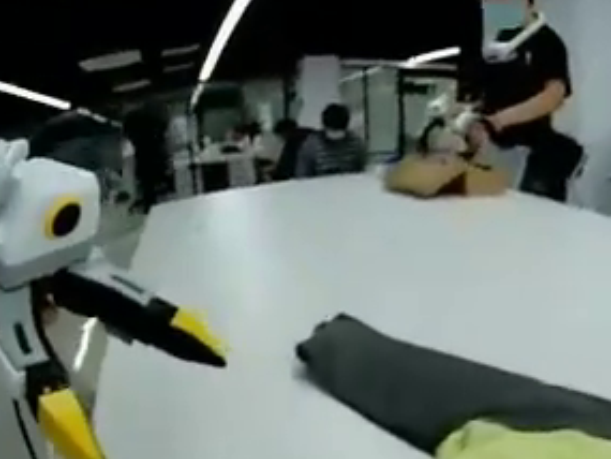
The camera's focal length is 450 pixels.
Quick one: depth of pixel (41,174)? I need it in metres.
0.24
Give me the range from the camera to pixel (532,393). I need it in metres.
0.34
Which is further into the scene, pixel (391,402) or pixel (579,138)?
pixel (579,138)
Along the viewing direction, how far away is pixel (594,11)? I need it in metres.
2.18
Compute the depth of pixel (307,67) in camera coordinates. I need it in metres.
5.73
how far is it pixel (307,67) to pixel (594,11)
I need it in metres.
3.97
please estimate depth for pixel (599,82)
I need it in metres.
2.26
